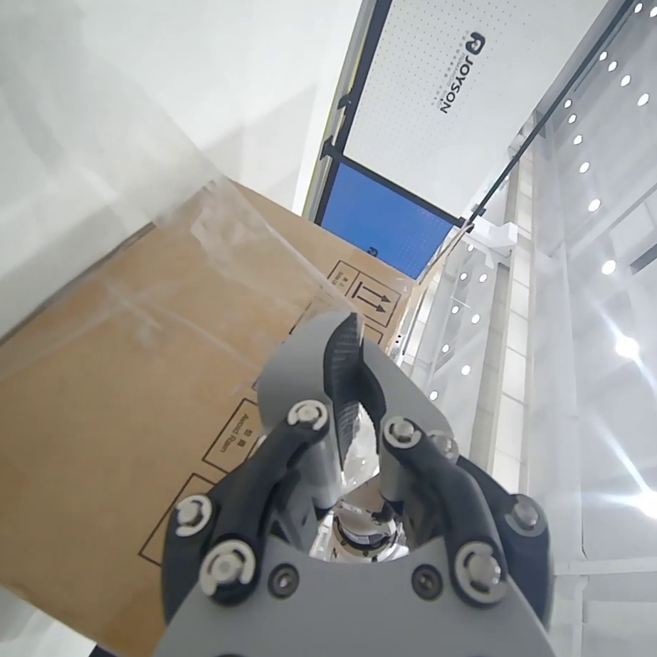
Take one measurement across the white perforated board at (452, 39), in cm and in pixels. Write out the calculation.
Actual span ~ 92.8 cm
Endpoints: (392, 1), (541, 96)
Span in pixels = sqrt((541 - 392)**2 + (96 - 1)**2) = 177 px
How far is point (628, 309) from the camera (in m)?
4.242
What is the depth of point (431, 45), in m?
1.746
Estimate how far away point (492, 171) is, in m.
2.094
